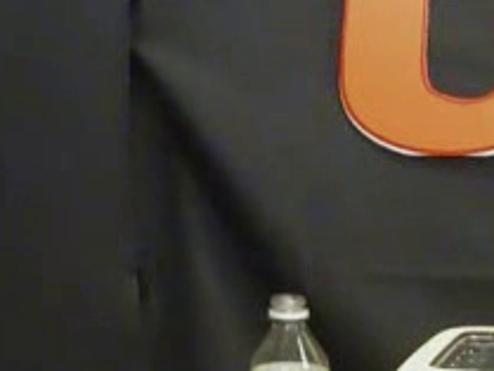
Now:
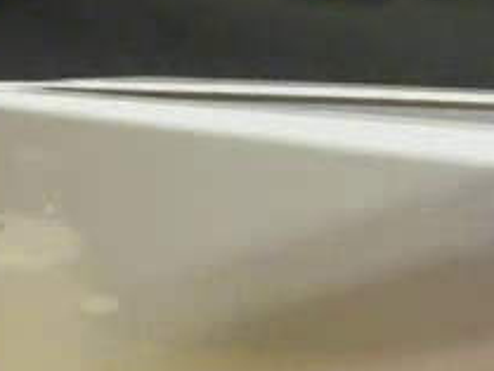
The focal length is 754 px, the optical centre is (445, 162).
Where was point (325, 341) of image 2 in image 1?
out of view
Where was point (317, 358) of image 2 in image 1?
out of view
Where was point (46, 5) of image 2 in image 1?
out of view
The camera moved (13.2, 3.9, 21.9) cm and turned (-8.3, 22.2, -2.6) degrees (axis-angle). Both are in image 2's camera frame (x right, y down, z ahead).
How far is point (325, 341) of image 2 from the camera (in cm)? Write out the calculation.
In image 1: out of view, so can't triangulate
Depth by eye: about 15.8 cm
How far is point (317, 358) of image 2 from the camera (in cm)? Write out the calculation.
In image 1: out of view, so can't triangulate
Depth by eye: about 15.9 cm
